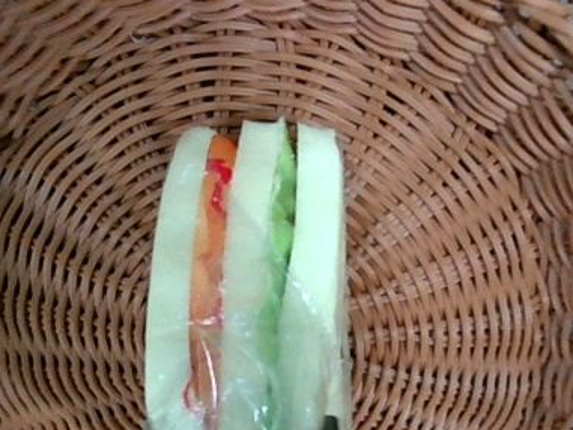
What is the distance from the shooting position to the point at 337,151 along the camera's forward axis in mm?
186

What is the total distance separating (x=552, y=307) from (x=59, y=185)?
0.179 meters

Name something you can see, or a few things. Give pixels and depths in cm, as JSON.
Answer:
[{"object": "sandwich", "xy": [247, 299], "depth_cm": 14.8}, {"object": "reddish-brown wicker basket", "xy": [515, 269], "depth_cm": 19.9}]

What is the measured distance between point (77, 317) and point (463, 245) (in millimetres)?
141

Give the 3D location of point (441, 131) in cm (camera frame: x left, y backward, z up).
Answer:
(-5.2, -19.4, 2.8)

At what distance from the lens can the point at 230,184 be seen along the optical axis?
166 mm

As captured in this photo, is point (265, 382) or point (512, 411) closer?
point (265, 382)

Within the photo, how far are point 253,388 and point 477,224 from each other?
102 mm

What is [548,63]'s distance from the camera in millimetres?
157

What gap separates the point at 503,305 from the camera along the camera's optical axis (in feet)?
0.656

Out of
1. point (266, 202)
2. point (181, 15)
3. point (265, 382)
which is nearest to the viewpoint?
point (265, 382)

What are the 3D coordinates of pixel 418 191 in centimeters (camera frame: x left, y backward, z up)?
(-4.5, -19.6, 0.8)

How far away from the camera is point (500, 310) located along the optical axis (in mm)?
201

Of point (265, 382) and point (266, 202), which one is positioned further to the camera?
point (266, 202)

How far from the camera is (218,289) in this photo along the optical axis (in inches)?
5.91

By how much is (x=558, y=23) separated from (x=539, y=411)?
0.138 metres

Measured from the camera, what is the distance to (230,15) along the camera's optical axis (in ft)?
0.629

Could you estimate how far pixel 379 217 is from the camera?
199mm
